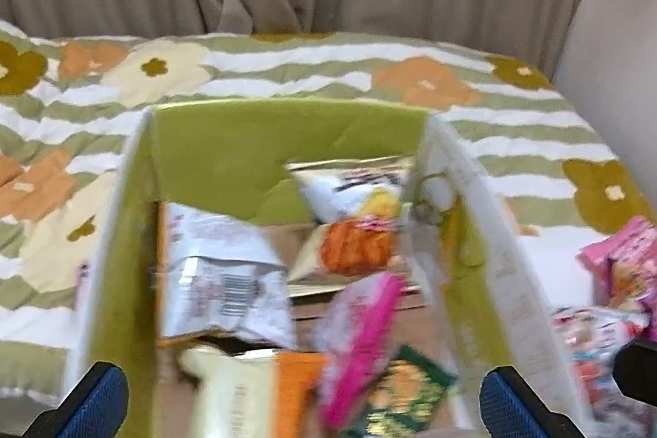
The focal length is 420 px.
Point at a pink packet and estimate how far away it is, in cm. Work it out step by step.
Position in the image: (353, 331)
Endpoints: (330, 428), (366, 277)
Span in the image = √((366 − 330)² + (428 − 277)²) = 155 px
True span ≈ 10.1 cm
Depth = focal length × true span ÷ span in the image = 420 × 10.1 ÷ 155 = 27.4 cm
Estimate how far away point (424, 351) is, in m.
0.32
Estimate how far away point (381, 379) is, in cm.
28.7
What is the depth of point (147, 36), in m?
1.21
